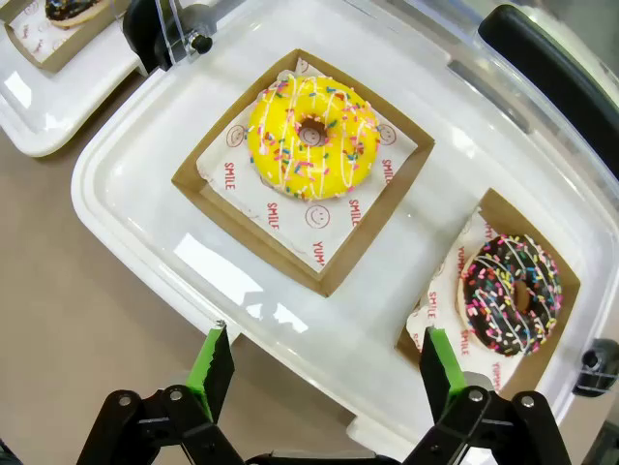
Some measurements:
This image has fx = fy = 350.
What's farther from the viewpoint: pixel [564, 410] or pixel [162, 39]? Pixel [564, 410].
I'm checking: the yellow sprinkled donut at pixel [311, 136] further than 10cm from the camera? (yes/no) Yes.
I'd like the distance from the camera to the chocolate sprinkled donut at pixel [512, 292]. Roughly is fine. 23cm.
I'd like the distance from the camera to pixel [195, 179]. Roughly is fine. 23cm.
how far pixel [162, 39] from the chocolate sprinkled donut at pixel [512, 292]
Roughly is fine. 31cm.
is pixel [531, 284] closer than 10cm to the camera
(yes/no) No.
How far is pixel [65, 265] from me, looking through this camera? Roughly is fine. 23cm.
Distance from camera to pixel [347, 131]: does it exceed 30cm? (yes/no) No.
